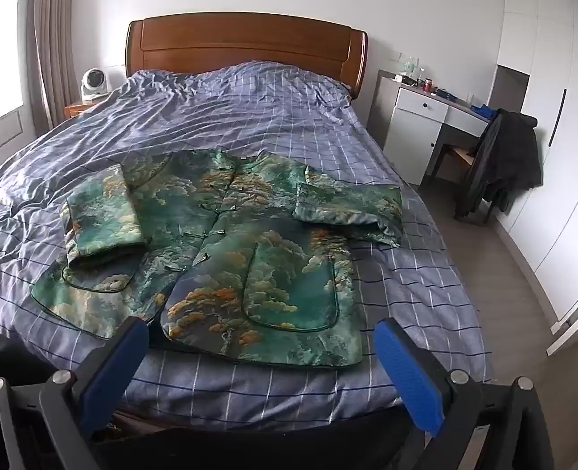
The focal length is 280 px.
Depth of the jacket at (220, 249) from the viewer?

40.1 cm

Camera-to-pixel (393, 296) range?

45.1 cm

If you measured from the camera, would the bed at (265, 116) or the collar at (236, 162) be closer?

the collar

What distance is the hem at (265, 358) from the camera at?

30.9 cm

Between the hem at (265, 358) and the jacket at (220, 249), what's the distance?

17.5 cm

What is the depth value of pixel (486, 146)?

135.6 cm

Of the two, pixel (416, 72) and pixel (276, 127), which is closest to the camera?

pixel (276, 127)

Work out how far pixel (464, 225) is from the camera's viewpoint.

169.1 cm

